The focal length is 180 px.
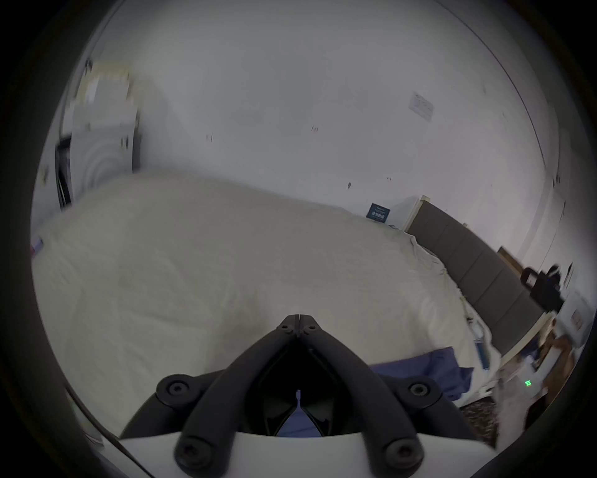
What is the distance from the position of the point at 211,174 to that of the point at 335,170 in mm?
825

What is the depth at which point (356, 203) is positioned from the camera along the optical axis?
1212 mm

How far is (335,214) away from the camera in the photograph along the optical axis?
1.037 m

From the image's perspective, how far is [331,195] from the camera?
1170 millimetres

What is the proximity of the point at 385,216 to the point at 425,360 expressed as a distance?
112.8cm

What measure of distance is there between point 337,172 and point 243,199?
0.641 meters

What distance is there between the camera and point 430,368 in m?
0.297

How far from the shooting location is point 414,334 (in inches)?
15.98

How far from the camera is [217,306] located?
1.054ft

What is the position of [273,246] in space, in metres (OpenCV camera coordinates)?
(-0.082, 0.022, 0.556)

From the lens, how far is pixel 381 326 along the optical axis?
15.98 inches

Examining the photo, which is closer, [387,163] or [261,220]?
[261,220]

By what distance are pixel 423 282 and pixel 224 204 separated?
0.938 meters

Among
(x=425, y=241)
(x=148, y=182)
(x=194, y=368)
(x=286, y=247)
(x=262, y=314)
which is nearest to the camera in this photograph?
(x=194, y=368)

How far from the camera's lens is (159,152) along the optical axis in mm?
907

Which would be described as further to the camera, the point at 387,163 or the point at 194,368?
the point at 387,163

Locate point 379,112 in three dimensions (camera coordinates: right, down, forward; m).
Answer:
(0.522, -0.831, 0.875)

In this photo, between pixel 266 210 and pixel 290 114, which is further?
pixel 290 114

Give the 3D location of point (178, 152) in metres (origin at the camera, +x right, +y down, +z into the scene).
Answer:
(-0.836, -0.603, 0.932)

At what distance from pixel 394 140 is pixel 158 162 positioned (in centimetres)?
169.9

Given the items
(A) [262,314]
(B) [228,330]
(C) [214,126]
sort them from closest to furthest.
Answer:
(B) [228,330], (A) [262,314], (C) [214,126]

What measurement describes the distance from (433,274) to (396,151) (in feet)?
2.767

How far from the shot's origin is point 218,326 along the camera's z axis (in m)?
0.287
